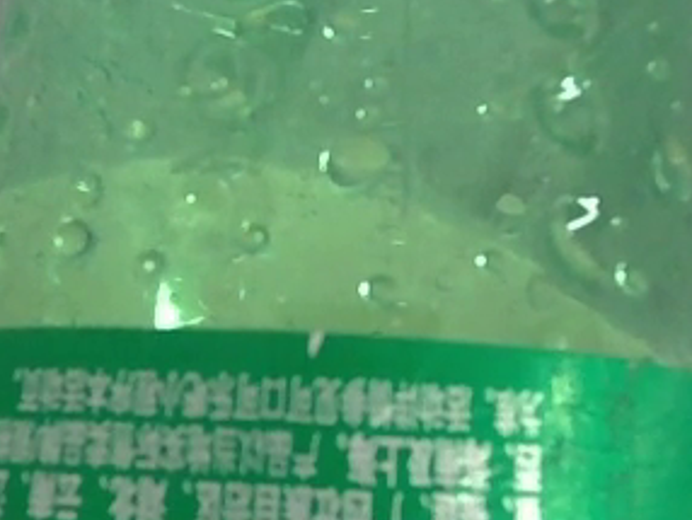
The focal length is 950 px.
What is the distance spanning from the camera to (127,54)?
0.077 meters

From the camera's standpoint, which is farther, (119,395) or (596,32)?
(596,32)

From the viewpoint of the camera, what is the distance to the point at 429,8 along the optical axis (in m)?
0.077

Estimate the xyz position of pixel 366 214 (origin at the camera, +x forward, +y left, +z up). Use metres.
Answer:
(0.074, -0.001, 0.003)

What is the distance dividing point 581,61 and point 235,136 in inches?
1.16

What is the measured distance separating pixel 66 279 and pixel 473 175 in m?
0.033

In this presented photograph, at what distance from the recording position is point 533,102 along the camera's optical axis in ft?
0.260

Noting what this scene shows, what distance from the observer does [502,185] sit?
7.7 centimetres

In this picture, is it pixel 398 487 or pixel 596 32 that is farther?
pixel 596 32

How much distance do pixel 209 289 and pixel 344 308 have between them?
0.010 metres

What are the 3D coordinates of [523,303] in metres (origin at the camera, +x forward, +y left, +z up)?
(0.077, -0.014, -0.004)

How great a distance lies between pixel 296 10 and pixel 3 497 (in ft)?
0.143

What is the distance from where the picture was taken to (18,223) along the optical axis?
0.077 metres

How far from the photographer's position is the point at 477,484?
0.177 ft

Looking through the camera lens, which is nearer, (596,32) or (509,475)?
(509,475)

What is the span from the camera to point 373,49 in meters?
0.077

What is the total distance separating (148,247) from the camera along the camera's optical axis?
7.4 centimetres

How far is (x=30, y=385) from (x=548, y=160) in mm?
45

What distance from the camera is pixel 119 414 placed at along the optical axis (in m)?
0.054

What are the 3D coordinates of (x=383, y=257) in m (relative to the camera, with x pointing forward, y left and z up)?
(0.073, -0.003, 0.000)
